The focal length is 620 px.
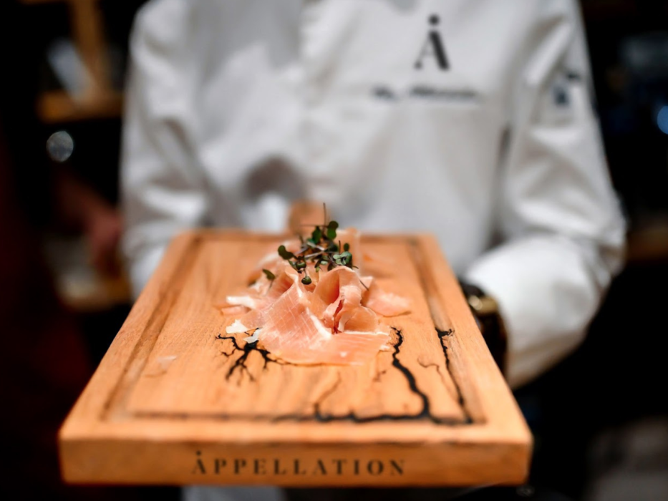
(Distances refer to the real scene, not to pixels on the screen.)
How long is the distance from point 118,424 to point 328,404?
167 mm

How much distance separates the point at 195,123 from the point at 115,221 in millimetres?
428

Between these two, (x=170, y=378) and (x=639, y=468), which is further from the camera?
(x=639, y=468)

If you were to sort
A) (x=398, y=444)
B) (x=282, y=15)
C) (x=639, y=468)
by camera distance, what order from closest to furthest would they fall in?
1. (x=398, y=444)
2. (x=282, y=15)
3. (x=639, y=468)

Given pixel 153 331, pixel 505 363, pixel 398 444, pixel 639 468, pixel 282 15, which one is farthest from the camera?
pixel 639 468

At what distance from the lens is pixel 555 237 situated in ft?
3.17

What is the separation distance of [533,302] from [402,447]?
17.7 inches

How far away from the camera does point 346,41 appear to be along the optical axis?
0.95 m

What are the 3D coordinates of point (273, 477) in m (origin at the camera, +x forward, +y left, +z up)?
(0.48, 0.05, -0.18)

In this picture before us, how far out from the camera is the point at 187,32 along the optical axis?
3.23 feet

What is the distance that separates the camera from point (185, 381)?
1.75 feet

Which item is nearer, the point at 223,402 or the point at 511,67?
the point at 223,402

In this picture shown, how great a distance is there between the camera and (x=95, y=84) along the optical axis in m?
1.44

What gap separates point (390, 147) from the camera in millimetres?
967

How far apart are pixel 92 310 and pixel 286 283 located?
1123 millimetres

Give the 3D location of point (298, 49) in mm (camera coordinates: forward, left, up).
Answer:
(976, 57, 319)

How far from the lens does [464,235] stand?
1.00 m

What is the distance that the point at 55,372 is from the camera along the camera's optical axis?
1125 mm

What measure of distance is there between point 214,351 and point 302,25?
578 millimetres

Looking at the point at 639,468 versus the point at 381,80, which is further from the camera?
the point at 639,468

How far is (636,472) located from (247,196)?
3.49ft

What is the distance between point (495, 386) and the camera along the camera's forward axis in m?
0.53

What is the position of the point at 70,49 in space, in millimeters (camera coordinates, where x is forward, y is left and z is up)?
(1513, 650, 495)
